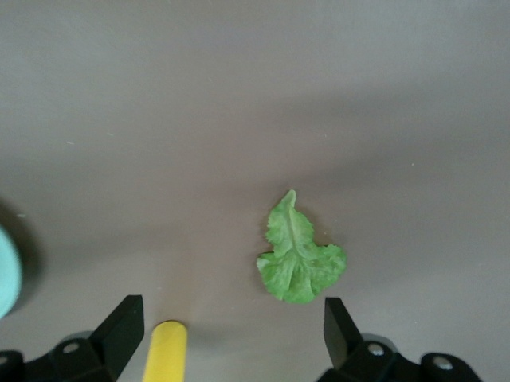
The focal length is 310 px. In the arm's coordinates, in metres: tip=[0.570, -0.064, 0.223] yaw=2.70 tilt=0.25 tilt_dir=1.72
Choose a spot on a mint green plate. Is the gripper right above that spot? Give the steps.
Mint green plate: at (11, 274)
Where the gripper would land: (219, 183)
Offset right in the picture: about -0.246 m
Offset up in the picture: about -0.092 m
Picture right, in the arm's axes = (cos(yaw), sin(yaw)) = (cos(2.70), sin(2.70)) = (-0.904, 0.427)
Picture up, in the arm's axes = (-sin(yaw), cos(yaw)) = (-0.427, -0.904)
Move = offset right * picture right + offset up * picture up = -0.246 * (-0.904, 0.427) + (-0.092) * (-0.427, -0.904) = (0.262, -0.022) m
Goal = tip + move = (0.570, -0.064) + (0.262, -0.022) = (0.832, -0.086) m
Distance to move = sqrt(0.262^2 + (-0.022)^2) = 0.263 m
Lined up (within 0.02 m)? 0.263 >= 0.02, so no
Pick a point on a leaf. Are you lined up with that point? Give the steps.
Leaf: at (300, 268)
Where the gripper would land: (219, 183)
Offset right in the picture: about 0.104 m
Offset up in the picture: about -0.127 m
Picture right, in the arm's axes = (cos(yaw), sin(yaw)) = (cos(2.70), sin(2.70)) = (-0.904, 0.427)
Picture up, in the arm's axes = (-sin(yaw), cos(yaw)) = (-0.427, -0.904)
Move = offset right * picture right + offset up * picture up = 0.104 * (-0.904, 0.427) + (-0.127) * (-0.427, -0.904) = (-0.040, 0.159) m
Goal = tip + move = (0.570, -0.064) + (-0.040, 0.159) = (0.530, 0.095) m
Distance to move = sqrt((-0.040)^2 + 0.159^2) = 0.164 m
Lined up (within 0.02 m)? 0.164 >= 0.02, so no
